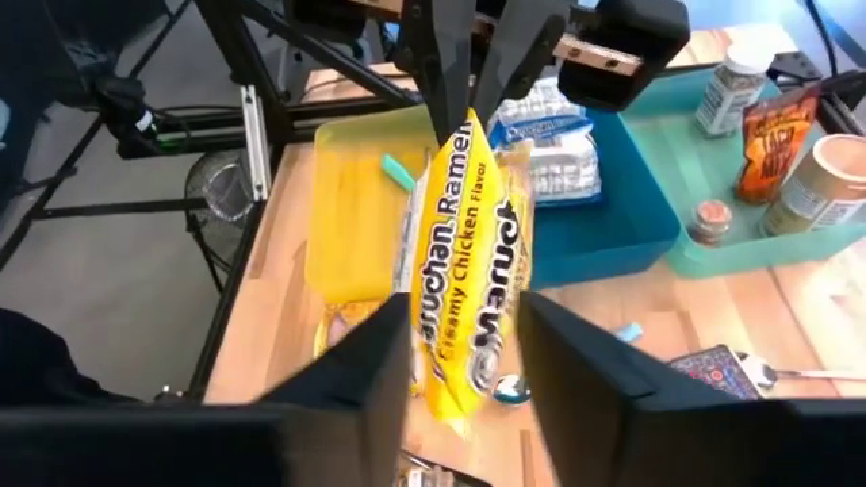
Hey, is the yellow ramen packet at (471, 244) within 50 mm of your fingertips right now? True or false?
true
